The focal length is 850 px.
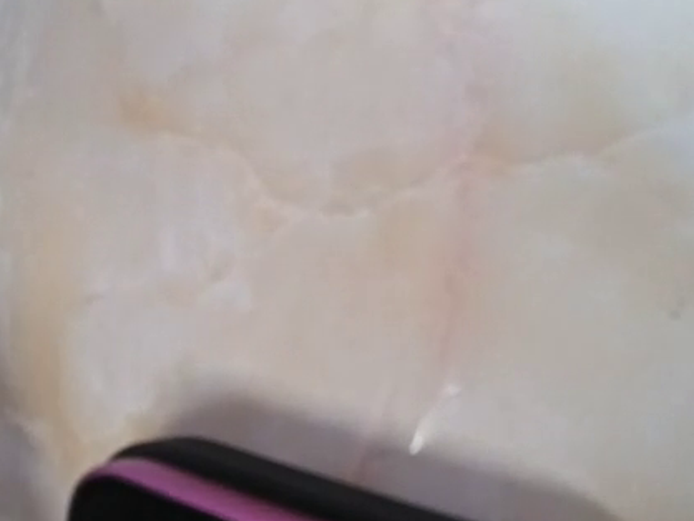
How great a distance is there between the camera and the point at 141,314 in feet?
0.446

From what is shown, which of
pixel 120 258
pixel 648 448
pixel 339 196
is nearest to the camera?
pixel 648 448

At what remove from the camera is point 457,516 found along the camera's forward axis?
4.15 inches

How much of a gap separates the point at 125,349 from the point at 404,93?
0.205 feet

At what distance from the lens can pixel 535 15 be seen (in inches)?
4.15

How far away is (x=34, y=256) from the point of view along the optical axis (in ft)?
0.496

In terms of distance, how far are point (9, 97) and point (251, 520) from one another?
0.342 feet

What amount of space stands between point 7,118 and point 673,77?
0.123 meters

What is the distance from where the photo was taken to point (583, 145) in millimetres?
101

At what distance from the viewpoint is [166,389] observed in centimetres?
13.2

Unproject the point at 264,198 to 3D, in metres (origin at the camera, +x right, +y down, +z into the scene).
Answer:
(-0.012, -0.009, 0.125)

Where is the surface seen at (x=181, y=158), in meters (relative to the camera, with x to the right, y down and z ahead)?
(-0.026, -0.017, 0.134)

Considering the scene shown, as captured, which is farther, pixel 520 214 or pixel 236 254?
pixel 236 254

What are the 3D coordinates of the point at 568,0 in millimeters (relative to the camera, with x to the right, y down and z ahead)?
(28, -32, 103)

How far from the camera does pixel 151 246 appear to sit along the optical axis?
136 mm

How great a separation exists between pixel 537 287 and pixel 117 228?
73 millimetres

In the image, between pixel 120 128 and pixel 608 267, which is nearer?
pixel 608 267

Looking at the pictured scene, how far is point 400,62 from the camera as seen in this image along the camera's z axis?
0.376ft

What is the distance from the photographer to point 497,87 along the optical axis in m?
0.107

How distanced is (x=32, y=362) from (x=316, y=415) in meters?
0.063

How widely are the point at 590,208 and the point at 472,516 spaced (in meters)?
0.041

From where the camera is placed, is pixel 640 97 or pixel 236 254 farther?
pixel 236 254

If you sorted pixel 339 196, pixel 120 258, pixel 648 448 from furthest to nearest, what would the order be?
pixel 120 258 → pixel 339 196 → pixel 648 448
